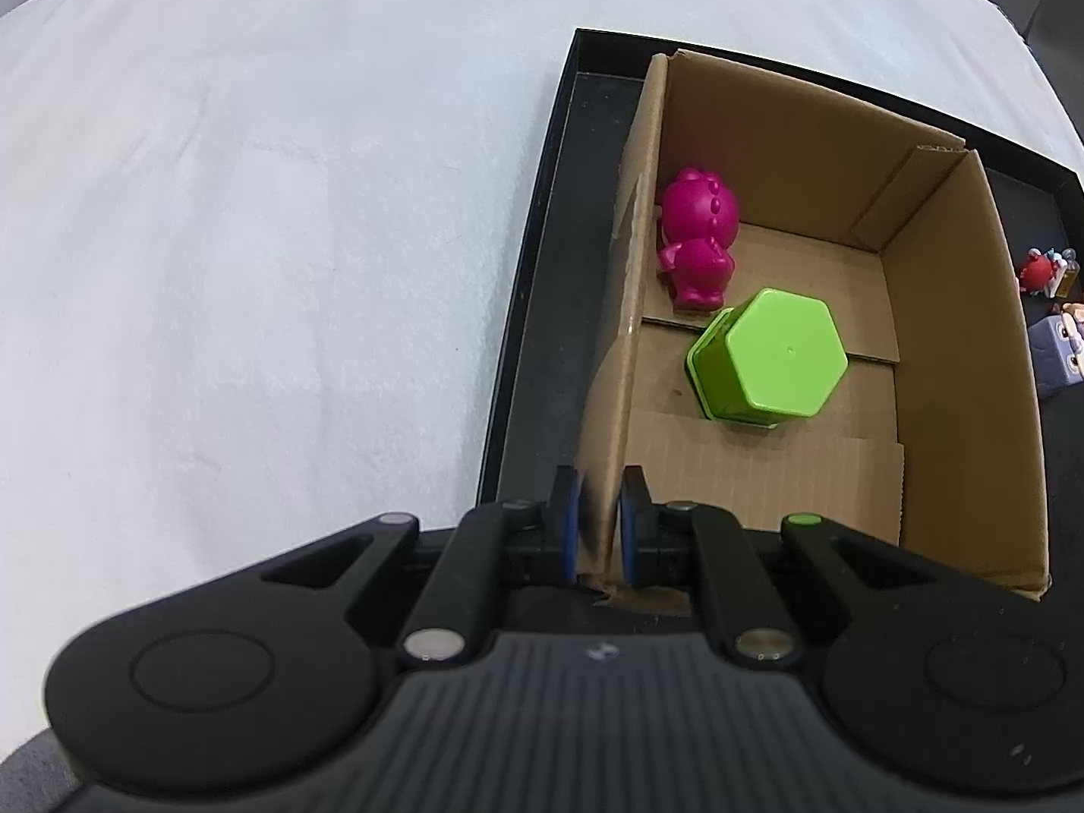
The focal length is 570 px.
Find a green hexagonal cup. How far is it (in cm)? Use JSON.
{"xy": [769, 360], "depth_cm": 19.4}
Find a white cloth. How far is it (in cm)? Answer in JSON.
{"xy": [272, 140], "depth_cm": 29.0}
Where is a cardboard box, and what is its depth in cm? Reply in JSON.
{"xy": [866, 209], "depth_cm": 24.8}
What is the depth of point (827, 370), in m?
0.195
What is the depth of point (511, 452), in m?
0.232
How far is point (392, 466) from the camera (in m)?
0.225
